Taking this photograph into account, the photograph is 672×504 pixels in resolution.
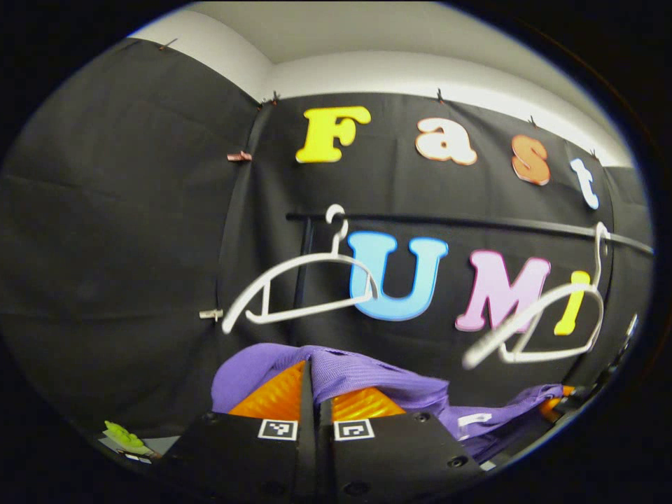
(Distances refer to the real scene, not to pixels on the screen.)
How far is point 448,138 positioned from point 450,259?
529mm

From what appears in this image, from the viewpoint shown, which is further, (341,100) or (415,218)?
(341,100)

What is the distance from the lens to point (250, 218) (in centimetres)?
86.4

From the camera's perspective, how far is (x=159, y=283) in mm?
544

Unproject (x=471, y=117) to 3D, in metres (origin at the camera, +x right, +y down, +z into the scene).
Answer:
(0.608, -0.655, 0.667)

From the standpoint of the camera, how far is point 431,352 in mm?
607

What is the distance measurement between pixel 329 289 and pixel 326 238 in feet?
0.65

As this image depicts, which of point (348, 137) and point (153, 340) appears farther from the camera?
point (348, 137)

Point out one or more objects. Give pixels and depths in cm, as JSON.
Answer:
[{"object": "black rail", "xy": [471, 221], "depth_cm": 24.5}]

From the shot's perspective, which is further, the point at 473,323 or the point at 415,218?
the point at 473,323

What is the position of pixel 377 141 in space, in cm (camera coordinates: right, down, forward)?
(17.2, -48.9, 76.6)

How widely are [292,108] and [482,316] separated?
1321 mm

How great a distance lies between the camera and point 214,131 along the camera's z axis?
73.3 cm

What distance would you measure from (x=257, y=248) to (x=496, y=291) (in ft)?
2.88

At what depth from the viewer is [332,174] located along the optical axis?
2.609 feet

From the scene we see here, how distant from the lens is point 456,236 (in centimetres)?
64.3

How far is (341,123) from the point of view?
81.9 cm

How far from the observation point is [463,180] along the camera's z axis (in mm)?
659
